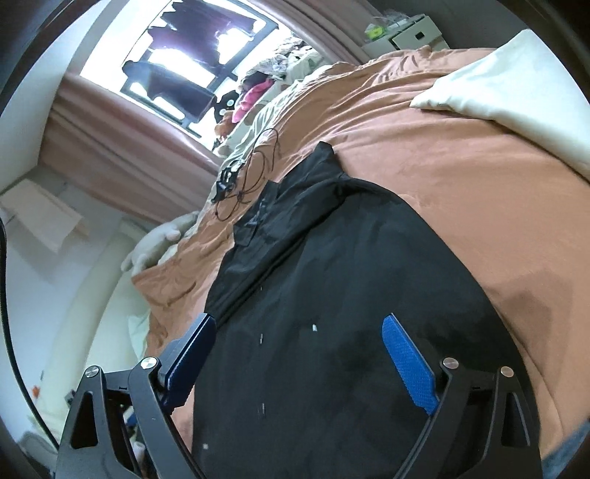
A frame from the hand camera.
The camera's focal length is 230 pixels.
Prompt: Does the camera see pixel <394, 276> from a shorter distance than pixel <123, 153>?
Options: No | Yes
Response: Yes

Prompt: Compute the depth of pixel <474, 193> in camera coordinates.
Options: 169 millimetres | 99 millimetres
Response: 169 millimetres

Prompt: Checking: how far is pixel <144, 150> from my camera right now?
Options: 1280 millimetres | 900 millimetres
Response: 1280 millimetres

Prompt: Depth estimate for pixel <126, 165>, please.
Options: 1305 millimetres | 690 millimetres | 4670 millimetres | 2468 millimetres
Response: 1305 millimetres

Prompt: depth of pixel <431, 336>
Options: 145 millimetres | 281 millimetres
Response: 145 millimetres

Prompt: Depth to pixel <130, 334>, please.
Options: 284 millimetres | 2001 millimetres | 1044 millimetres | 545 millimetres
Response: 1044 millimetres

